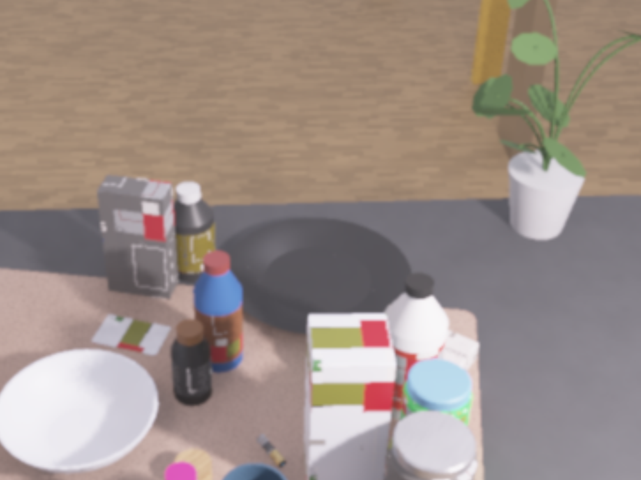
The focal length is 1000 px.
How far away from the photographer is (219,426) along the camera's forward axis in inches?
44.43

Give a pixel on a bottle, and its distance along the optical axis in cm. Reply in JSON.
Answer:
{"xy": [191, 364], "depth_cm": 111.1}

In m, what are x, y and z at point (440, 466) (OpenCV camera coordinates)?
(0.109, 0.207, 0.929)

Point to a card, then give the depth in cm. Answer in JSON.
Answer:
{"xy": [131, 334], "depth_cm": 124.3}

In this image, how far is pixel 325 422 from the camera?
981 millimetres

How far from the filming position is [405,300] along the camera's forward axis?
3.536 feet

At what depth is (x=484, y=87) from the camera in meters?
1.412

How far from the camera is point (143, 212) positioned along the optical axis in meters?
1.222

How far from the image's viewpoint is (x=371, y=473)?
1030 mm

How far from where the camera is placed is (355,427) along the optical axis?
3.242ft

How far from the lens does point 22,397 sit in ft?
3.651

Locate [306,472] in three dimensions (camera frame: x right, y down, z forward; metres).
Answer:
(-0.016, 0.245, 1.067)
